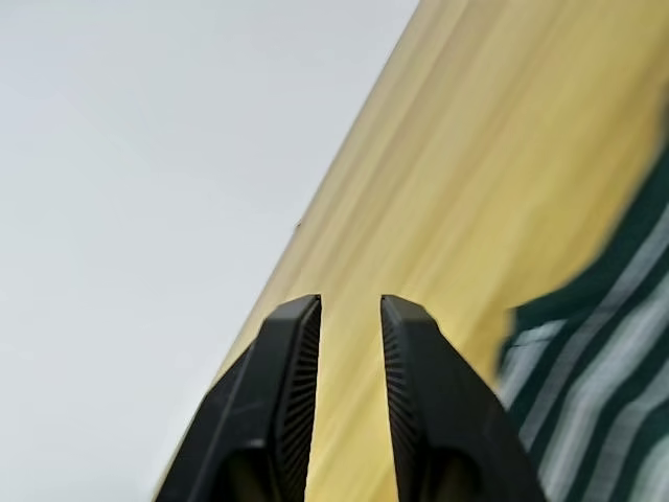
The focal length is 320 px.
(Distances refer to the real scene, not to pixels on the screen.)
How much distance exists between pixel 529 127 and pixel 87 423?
0.88 m

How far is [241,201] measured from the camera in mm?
642

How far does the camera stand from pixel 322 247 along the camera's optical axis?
1.867ft

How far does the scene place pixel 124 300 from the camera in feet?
2.00

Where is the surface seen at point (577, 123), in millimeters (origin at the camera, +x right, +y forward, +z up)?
(174, 233, 108)

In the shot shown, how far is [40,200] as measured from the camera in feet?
1.75

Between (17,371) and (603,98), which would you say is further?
(17,371)

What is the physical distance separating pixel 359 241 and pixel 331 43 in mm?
418

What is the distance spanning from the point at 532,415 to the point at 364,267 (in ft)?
0.85

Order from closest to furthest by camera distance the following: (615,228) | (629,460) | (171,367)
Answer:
(629,460) < (615,228) < (171,367)

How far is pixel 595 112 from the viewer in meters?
0.22

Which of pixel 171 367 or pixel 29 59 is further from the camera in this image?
pixel 171 367

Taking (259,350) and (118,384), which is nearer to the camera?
(259,350)

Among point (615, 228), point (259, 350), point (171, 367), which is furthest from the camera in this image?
point (171, 367)

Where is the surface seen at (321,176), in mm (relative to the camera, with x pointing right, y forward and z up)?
(-43, 684, 204)

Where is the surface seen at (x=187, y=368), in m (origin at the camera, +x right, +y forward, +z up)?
(-0.328, 0.676, -0.209)

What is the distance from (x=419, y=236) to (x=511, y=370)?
175 mm

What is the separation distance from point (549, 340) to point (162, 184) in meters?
0.64

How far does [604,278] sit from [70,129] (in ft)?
2.40

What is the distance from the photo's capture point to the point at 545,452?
0.16m

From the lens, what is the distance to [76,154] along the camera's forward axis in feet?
1.76

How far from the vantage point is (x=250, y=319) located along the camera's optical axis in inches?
27.38

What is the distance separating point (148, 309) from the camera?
62.8cm
